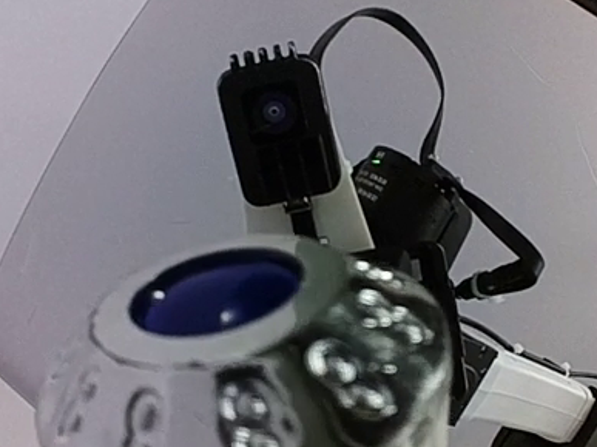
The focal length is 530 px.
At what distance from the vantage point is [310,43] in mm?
722

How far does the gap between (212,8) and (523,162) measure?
0.509 meters

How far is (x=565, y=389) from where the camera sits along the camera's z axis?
0.366 metres

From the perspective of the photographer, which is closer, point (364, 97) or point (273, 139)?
point (273, 139)

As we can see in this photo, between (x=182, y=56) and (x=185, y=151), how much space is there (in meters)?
0.148

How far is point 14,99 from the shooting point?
2.070ft

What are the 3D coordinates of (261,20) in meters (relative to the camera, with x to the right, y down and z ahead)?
(-0.057, -0.298, 0.734)

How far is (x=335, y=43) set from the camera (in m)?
0.713

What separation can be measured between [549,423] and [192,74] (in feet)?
2.114

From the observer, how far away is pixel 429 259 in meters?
0.261

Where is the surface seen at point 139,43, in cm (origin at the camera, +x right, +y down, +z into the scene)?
(-24.9, -27.8, 76.1)

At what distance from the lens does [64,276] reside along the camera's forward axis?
2.480ft

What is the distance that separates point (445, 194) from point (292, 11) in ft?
1.831

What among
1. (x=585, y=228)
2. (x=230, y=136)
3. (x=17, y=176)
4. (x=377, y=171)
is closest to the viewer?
(x=230, y=136)

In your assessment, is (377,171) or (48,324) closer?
(377,171)

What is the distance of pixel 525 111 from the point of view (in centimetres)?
67.3

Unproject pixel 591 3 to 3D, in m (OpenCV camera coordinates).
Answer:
(1.386, -1.058, 2.086)

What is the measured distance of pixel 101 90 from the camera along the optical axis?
0.766 m

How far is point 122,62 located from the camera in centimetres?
76.4

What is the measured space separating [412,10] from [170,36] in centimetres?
36.4

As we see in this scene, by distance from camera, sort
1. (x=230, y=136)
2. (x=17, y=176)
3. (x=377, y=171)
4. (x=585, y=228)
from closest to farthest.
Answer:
(x=230, y=136), (x=377, y=171), (x=585, y=228), (x=17, y=176)

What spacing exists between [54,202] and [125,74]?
22.7 centimetres

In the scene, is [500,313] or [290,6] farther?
[290,6]
